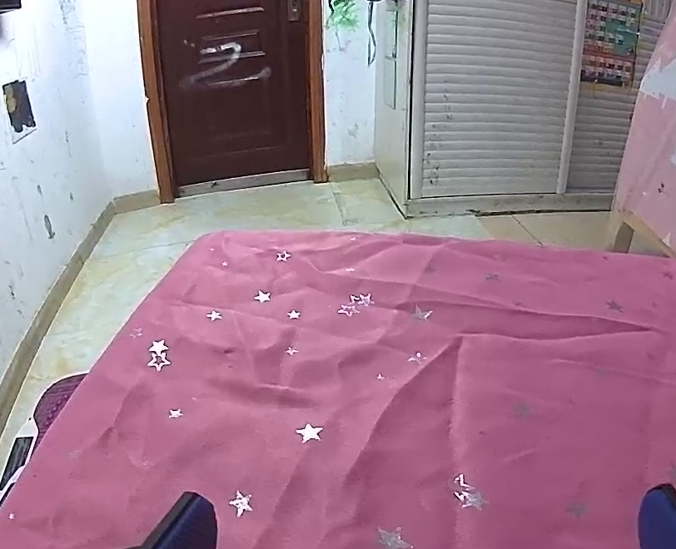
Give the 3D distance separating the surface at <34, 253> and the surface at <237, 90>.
~1.341 m.
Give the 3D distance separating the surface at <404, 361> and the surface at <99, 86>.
~2.672 m.
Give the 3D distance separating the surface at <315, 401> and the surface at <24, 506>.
~0.141 m.
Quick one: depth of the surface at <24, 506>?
~0.172 m.
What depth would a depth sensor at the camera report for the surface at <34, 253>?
~1.676 m.
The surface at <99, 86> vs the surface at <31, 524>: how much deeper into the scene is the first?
~2.170 m.
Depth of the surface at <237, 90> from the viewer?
~2.528 m.
